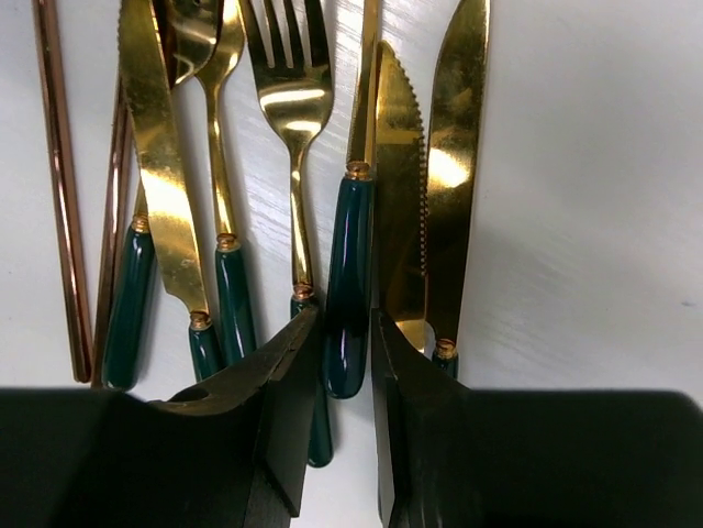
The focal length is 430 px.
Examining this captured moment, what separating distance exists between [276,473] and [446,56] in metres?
0.110

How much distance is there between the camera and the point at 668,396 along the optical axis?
34 mm

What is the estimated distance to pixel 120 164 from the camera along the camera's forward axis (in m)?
0.147

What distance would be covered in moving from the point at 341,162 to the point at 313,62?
0.097ft

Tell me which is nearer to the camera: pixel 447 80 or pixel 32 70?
pixel 447 80

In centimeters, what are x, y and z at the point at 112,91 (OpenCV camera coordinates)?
(-8.1, -5.5, 13.9)

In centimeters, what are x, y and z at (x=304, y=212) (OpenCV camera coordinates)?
(-1.9, -1.6, 14.4)

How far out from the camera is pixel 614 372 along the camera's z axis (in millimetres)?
149

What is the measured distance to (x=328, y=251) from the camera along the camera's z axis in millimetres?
149

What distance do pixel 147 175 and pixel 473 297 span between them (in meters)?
0.116

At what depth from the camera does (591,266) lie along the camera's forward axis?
13.5 cm

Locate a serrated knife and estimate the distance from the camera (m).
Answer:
(398, 165), 0.130 m

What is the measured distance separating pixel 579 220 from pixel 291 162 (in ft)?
0.297

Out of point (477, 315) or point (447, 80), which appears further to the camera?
point (477, 315)

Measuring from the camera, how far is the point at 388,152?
129 mm

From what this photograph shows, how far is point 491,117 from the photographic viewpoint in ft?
0.402

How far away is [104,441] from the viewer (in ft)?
0.115
